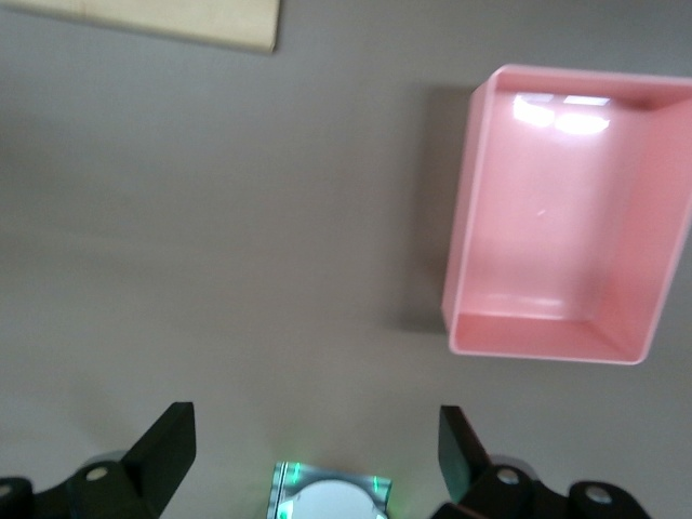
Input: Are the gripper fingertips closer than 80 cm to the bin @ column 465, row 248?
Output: Yes
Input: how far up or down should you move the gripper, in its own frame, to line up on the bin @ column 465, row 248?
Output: 3.8 cm up
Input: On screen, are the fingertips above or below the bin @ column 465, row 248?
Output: Below
